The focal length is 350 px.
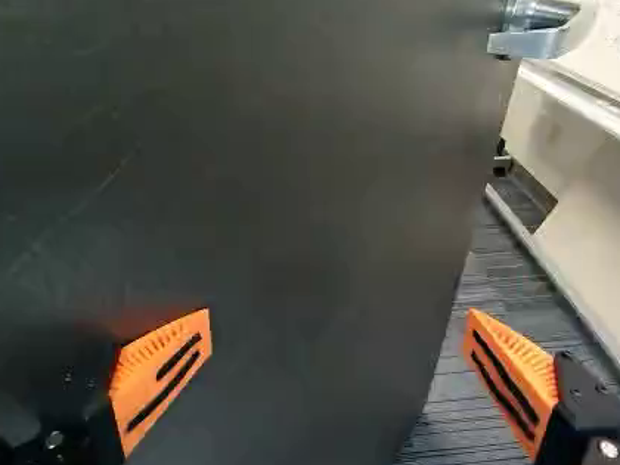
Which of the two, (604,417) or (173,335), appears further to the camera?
(173,335)

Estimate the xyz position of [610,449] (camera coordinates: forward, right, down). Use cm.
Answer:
(9.7, 8.9, 6.4)

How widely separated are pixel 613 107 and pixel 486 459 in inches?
39.55

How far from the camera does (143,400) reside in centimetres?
13.5

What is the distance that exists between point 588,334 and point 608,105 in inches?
29.08

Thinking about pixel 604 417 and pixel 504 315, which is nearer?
pixel 604 417

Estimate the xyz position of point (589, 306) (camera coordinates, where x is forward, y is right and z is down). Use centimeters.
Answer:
(116.1, 96.8, 25.4)

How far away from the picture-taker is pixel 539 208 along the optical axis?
5.451 feet

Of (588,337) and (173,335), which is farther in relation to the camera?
(588,337)

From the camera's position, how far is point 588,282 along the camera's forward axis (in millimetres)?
1162

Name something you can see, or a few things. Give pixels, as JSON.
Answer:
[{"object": "silver door handle", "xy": [536, 25]}]

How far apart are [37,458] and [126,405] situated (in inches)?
1.12

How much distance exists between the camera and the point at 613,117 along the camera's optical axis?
2.911 feet

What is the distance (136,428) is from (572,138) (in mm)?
1806

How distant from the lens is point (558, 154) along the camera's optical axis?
59.76 inches

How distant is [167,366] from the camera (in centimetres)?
15.6

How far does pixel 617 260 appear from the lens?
105.7cm

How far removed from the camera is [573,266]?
1234 mm
